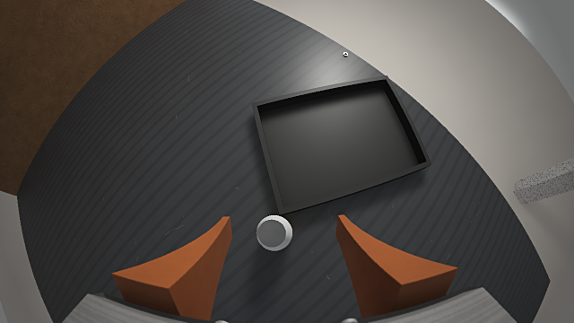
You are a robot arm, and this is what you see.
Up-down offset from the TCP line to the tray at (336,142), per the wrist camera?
up: 2.7cm
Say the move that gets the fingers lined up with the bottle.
left: 1.0cm / down: 5.2cm
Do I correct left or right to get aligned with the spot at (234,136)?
left
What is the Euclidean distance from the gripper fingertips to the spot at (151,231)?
30.4cm
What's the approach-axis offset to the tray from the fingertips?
22.4cm
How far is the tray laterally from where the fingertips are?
right: 8.7cm
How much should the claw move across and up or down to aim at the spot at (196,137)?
left: 15.3cm / up: 3.4cm
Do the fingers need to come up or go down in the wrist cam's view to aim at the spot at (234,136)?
up
